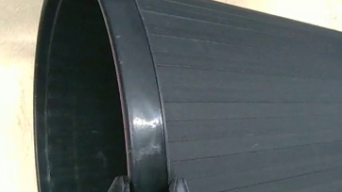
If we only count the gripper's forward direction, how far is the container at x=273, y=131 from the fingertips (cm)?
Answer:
2.7
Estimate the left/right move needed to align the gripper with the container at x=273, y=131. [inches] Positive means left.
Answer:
-2.1
